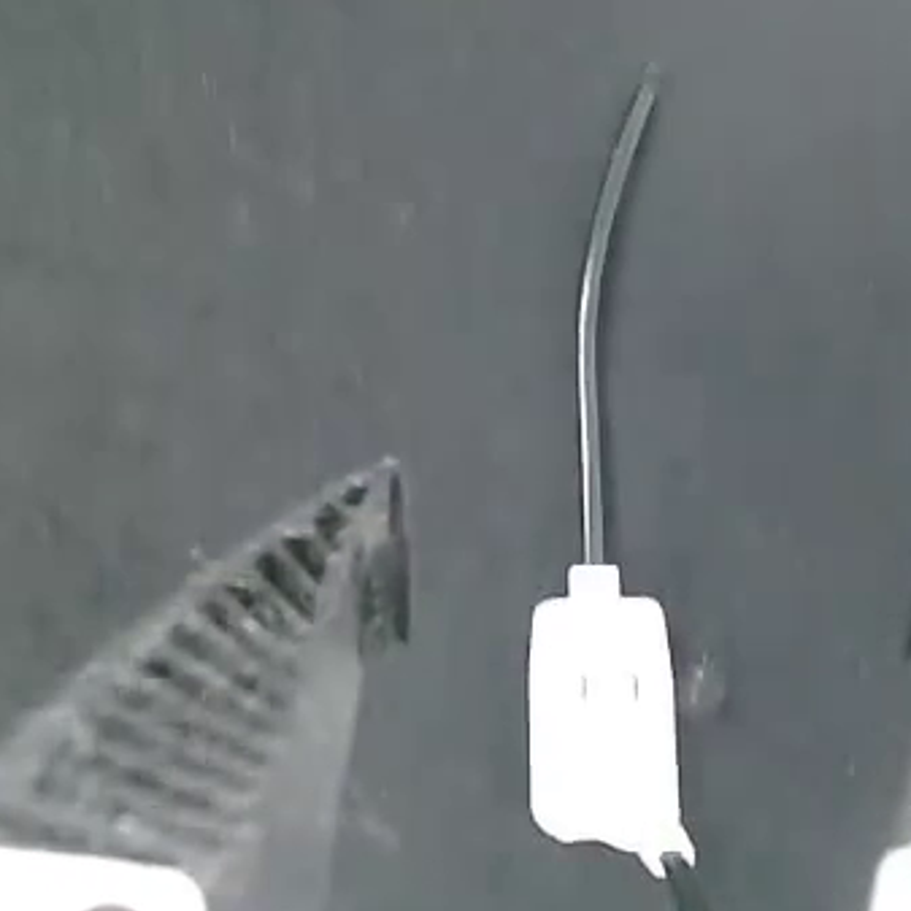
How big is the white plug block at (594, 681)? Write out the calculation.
Real size ~ 6.2 cm
Opposite edges: (581, 565), (614, 847)
Size in the image = sqrt((614 - 581)**2 + (847 - 565)**2) = 284 px
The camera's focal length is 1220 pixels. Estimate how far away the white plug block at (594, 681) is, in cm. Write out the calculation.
Depth = focal length * real size / size in the image = 1220 * 6.2 / 284 = 26.6 cm
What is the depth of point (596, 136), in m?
0.332
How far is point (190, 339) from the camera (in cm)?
28.8
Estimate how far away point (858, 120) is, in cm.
35.6
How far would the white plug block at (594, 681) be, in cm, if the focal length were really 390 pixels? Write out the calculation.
Depth = focal length * real size / size in the image = 390 * 6.2 / 284 = 8.5 cm
